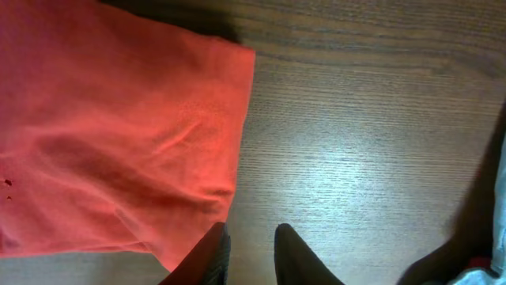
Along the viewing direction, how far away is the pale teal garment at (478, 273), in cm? 23.7 centimetres.
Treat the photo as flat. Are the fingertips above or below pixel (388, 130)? Below.
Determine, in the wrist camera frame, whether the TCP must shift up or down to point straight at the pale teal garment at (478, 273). Down.
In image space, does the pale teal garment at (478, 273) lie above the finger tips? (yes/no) No.
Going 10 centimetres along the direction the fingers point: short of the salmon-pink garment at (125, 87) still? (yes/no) No.
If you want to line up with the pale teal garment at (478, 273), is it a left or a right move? Right.
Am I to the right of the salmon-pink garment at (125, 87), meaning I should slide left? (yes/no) Yes.
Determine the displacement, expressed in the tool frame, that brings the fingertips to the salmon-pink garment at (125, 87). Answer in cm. Left 7.7 centimetres; up 3.7 centimetres; forward 8.2 centimetres.
